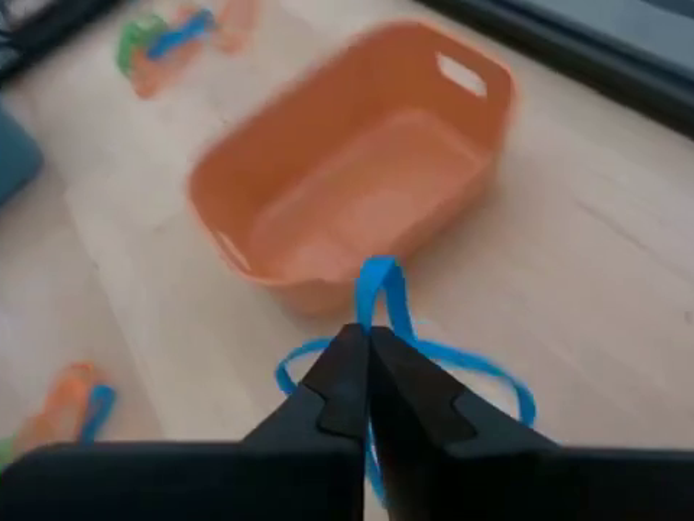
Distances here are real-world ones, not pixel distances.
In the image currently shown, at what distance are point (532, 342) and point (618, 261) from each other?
55 mm

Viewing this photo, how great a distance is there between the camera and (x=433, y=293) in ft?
0.766

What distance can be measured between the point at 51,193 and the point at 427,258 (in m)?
0.303

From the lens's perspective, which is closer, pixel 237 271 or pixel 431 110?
pixel 237 271

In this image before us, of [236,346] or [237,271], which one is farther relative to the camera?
[236,346]

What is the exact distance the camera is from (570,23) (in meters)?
0.272

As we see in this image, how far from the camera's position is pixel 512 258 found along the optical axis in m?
0.231

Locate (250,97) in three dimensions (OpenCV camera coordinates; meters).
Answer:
(-0.072, -0.121, 0.346)

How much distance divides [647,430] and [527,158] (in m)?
0.141

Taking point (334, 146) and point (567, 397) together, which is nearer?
point (567, 397)

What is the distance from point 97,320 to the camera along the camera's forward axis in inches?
11.16

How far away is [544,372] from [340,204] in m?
0.137

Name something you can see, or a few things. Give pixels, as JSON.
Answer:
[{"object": "blue rubber band", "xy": [379, 295]}]

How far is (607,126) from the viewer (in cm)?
25.1

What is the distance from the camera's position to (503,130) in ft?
0.689

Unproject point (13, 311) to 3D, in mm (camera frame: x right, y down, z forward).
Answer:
(-227, 35, 307)

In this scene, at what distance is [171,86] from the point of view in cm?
38.3

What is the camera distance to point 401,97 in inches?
10.94
